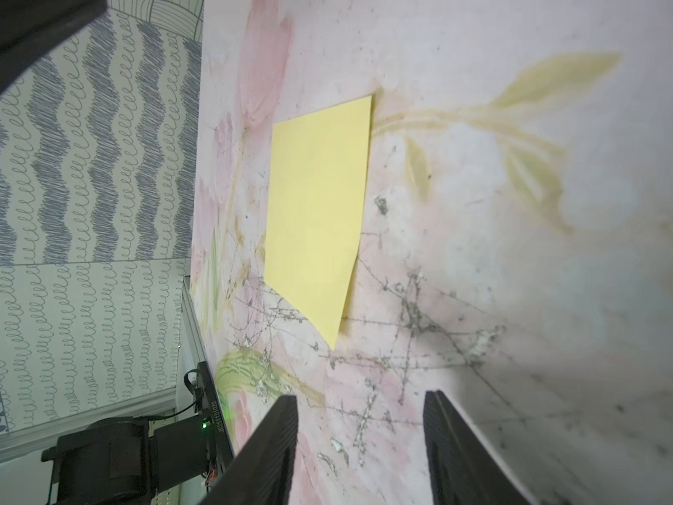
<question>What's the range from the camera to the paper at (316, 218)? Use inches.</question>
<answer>6.9 inches, roughly.</answer>
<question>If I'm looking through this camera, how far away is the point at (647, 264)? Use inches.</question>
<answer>Depth: 2.3 inches.</answer>
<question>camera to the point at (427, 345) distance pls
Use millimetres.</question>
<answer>About 110 millimetres from the camera.</answer>
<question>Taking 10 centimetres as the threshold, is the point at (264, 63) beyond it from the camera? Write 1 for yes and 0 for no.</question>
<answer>1</answer>
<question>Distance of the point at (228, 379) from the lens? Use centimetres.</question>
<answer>Looks like 35.0 centimetres.</answer>
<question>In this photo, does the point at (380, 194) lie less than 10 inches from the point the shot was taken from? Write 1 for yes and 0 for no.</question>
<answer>1</answer>
